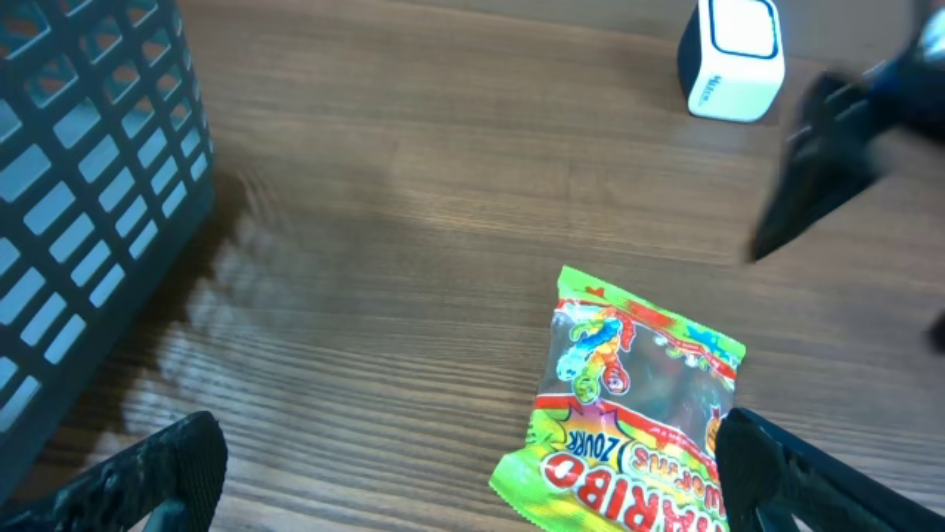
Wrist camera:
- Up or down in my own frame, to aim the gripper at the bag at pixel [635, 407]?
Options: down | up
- down
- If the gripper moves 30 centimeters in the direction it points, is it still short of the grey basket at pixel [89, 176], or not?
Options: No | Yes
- No
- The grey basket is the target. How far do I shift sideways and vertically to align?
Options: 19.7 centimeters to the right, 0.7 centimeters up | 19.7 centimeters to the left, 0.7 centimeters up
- 19.7 centimeters to the left, 0.7 centimeters up
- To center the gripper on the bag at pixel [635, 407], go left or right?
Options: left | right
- right
